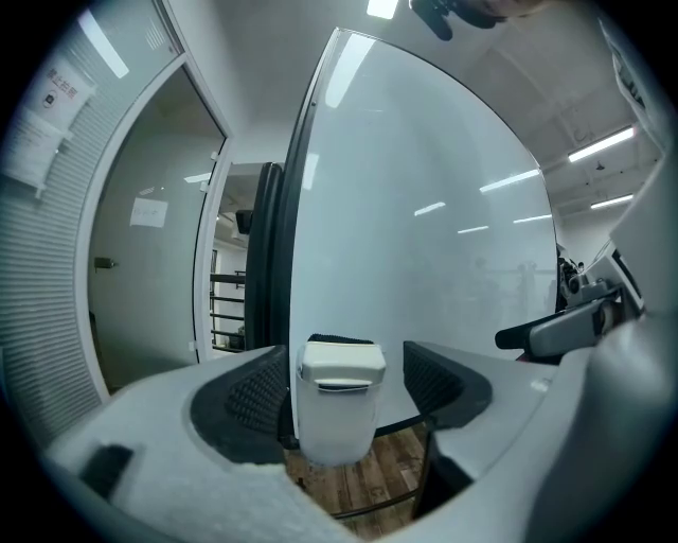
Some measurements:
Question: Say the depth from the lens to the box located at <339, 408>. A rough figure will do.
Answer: I'd estimate 85 millimetres.

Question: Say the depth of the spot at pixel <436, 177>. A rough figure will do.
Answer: I'd estimate 189 millimetres.

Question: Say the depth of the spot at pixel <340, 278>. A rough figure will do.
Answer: I'd estimate 155 millimetres.

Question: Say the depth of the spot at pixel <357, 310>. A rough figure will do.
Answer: I'd estimate 158 millimetres.

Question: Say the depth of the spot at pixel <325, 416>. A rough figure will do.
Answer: I'd estimate 85 millimetres.

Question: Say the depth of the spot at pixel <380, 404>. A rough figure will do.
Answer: I'd estimate 164 millimetres.

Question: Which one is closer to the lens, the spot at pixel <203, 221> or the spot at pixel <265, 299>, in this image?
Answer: The spot at pixel <265, 299> sits closer.

